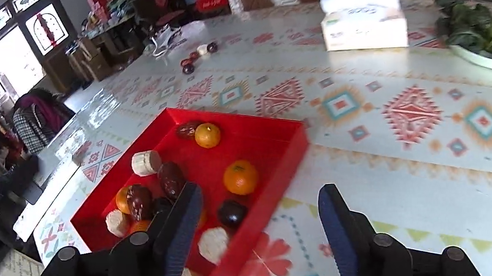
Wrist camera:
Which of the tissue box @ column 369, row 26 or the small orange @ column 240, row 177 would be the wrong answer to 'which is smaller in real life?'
The tissue box.
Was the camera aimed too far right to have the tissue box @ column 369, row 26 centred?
No.
